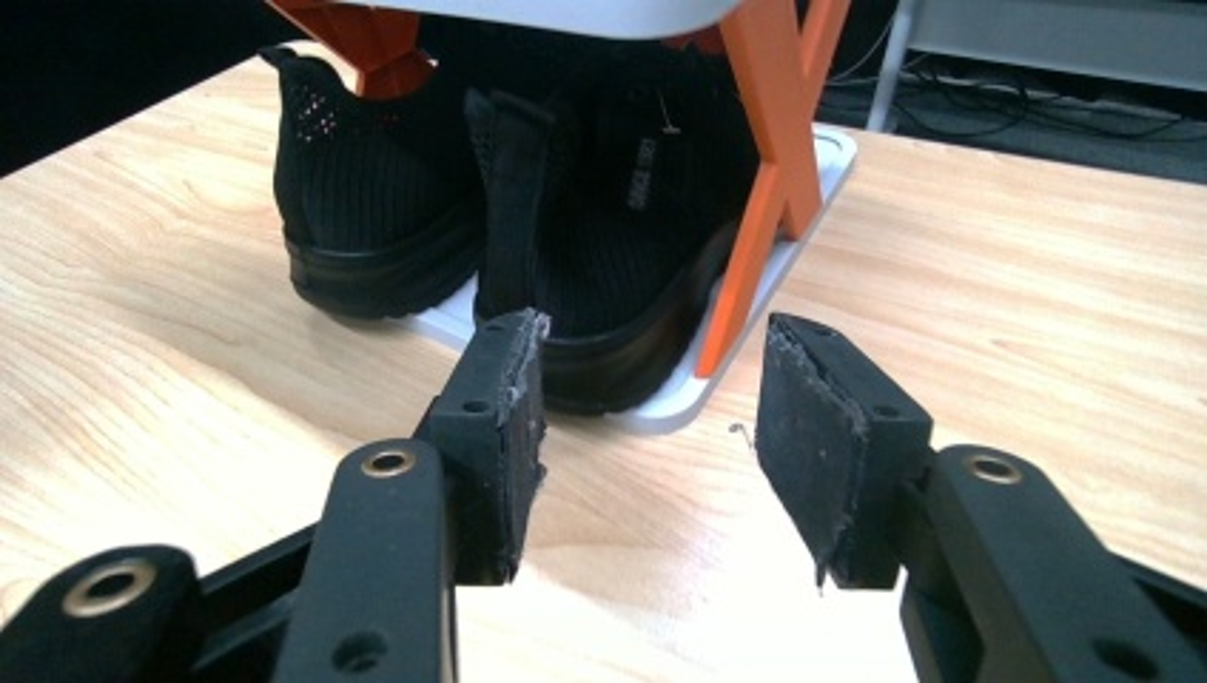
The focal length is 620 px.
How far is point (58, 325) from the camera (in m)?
0.346
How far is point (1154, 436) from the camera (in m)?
0.241
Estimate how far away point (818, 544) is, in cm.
8.5
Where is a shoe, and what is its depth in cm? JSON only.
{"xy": [619, 166], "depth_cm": 26.4}
